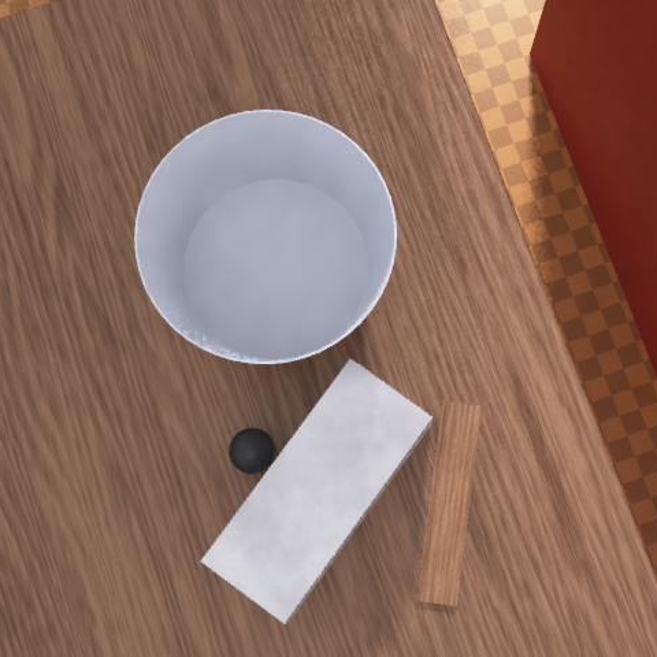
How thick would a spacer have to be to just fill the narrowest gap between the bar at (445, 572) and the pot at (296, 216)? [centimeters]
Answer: 10.5 centimetres
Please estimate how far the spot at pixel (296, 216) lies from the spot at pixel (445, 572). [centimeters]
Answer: 34.2 centimetres
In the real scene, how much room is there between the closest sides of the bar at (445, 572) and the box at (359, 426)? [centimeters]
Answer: 0.8 centimetres
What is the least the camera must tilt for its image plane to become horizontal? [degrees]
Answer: 11 degrees
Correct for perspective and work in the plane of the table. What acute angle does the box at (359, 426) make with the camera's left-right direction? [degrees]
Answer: 54 degrees
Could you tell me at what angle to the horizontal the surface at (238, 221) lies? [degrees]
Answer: 0 degrees
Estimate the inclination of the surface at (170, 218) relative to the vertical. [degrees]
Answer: 11 degrees
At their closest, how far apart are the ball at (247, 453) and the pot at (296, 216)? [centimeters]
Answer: 5.7 centimetres
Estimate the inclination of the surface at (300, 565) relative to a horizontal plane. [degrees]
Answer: 0 degrees
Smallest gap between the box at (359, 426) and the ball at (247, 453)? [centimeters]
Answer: 0.6 centimetres
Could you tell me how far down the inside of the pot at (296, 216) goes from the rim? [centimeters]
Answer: 11.8 centimetres
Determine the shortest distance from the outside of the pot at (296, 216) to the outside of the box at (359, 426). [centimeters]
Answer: 1.7 centimetres
